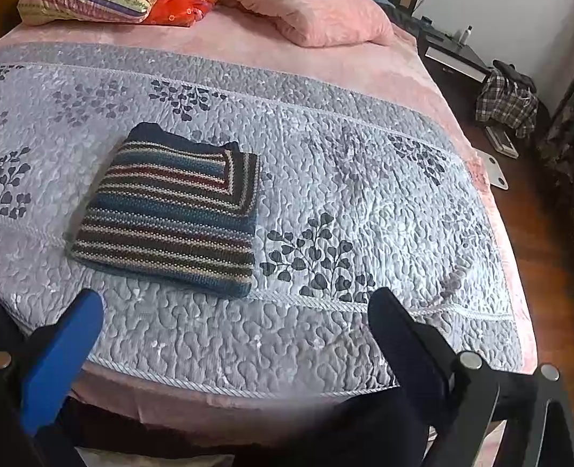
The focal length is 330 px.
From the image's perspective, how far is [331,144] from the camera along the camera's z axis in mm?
694

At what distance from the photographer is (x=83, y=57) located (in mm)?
680

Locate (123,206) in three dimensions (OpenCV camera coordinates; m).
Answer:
(-0.234, -0.037, 0.432)

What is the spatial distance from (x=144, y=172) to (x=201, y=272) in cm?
18.0

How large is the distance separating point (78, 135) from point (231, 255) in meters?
0.41

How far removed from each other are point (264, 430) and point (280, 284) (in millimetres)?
262

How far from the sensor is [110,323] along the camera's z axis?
379 millimetres

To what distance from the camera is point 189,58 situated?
0.77 m

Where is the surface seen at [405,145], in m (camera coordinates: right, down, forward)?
(0.304, -0.212, 0.775)

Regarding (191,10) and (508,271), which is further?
(191,10)

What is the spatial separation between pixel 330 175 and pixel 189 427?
547mm

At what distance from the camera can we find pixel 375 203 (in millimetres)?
630

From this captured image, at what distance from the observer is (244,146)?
2.054 ft

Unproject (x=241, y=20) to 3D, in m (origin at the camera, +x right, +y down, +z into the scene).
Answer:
(-0.140, -0.770, 1.007)

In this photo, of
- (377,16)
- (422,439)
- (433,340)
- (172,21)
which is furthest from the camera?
(377,16)

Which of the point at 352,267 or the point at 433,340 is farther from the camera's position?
the point at 352,267

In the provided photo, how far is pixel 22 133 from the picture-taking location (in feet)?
1.63

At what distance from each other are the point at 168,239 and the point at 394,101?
799 millimetres

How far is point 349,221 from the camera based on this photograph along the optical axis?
0.59 m

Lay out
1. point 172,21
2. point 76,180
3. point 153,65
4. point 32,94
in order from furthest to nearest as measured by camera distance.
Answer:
point 172,21
point 153,65
point 32,94
point 76,180

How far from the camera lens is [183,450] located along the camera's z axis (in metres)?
0.64

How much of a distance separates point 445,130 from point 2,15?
9.082 feet

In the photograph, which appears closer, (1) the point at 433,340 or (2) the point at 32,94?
(1) the point at 433,340
